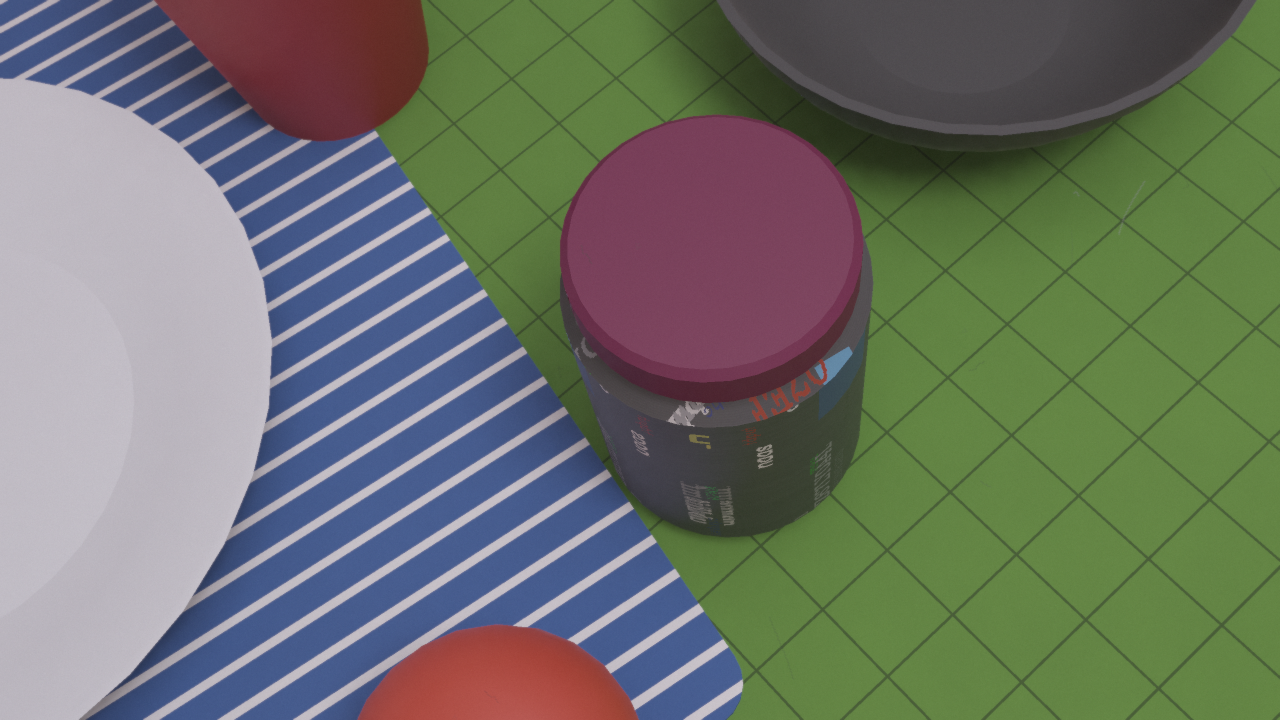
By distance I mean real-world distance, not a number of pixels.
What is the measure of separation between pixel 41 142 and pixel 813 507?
0.849 ft

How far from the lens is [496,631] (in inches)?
13.02

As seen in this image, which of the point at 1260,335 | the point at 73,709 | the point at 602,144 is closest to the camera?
the point at 73,709

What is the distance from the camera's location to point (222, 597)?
39.4 centimetres

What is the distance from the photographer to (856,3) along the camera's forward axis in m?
0.449

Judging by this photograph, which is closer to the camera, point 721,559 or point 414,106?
point 721,559

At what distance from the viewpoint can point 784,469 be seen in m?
0.342

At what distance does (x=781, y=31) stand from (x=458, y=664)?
215mm

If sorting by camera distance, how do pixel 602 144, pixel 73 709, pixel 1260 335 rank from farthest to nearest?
pixel 602 144
pixel 1260 335
pixel 73 709

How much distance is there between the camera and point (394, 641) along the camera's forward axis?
38.4 centimetres

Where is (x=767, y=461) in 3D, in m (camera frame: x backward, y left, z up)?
(-0.332, -0.029, -0.023)

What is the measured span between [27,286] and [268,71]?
103mm

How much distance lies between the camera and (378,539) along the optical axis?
1.299ft

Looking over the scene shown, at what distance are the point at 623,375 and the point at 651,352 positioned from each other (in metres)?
0.014

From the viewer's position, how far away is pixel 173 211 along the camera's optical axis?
42.5cm

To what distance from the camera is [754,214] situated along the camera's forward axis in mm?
307

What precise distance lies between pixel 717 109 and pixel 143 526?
206 millimetres

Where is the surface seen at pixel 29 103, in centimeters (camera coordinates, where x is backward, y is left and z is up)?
(-44.2, 18.7, 7.8)

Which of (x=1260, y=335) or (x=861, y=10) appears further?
(x=861, y=10)

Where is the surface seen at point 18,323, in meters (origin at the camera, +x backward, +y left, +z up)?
(-0.432, 0.186, 0.011)

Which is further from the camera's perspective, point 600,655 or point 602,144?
point 602,144

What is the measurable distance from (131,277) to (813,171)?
0.224 metres

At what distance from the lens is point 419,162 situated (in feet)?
1.465
